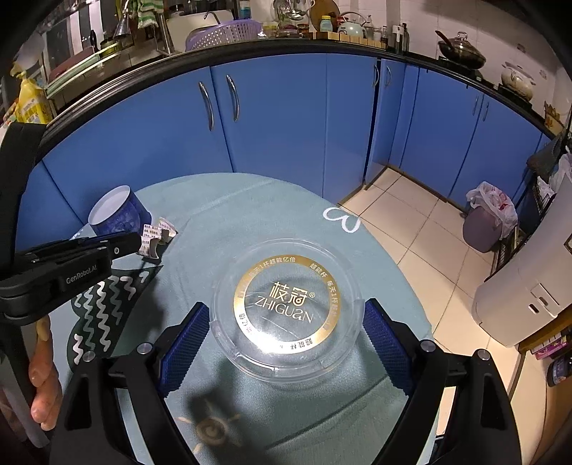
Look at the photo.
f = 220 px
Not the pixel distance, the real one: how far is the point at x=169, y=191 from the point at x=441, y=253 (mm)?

~1108 mm

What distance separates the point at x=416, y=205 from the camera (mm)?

~1085 mm

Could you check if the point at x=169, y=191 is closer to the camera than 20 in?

yes

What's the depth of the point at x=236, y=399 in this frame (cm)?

~12.2 cm

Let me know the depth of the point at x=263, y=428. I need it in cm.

~10.7 cm

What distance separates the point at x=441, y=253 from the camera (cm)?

~87.8 cm

